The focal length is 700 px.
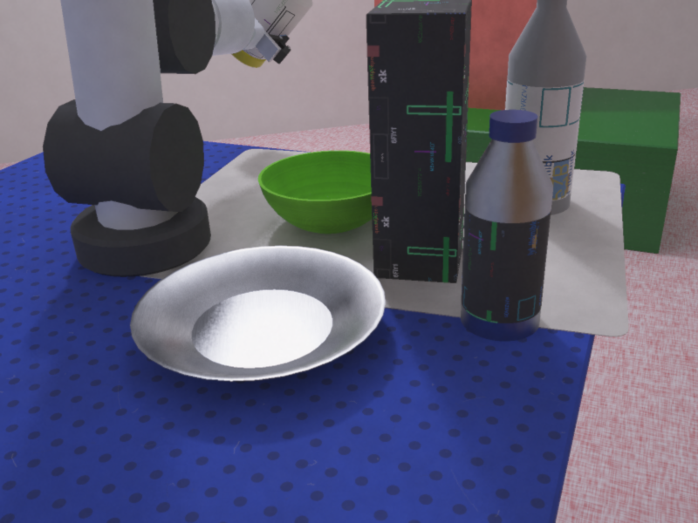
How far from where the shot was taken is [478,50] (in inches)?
81.64

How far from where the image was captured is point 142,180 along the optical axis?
56.4 centimetres

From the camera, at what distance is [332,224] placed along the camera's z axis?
62.9 cm

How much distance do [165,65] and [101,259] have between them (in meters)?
0.195

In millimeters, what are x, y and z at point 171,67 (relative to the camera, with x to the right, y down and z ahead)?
(-167, -182, 656)

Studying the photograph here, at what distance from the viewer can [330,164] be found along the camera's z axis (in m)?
0.726

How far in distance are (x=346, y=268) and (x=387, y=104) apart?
5.22 inches

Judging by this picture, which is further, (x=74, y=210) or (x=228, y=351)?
(x=74, y=210)

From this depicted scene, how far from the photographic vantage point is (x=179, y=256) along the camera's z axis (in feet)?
2.000

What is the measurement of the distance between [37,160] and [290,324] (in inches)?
21.54

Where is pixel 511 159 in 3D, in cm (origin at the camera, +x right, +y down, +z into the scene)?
(10.4, -6.5, 44.4)

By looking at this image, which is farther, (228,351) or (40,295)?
(40,295)

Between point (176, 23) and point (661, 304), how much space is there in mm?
1425

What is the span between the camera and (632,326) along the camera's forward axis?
1605mm

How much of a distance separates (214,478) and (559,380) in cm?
22.6

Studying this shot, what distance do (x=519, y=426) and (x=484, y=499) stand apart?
0.206 ft

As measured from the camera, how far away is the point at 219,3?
0.723 meters

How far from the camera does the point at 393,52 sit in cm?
49.3

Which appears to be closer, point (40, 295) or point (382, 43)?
point (382, 43)

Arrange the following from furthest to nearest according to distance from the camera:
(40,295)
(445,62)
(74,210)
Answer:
(74,210) > (40,295) > (445,62)

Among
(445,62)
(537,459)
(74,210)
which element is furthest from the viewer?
(74,210)

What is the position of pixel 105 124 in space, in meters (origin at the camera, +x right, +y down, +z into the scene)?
(-0.198, -0.112, 0.567)

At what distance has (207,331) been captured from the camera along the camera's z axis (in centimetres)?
51.5
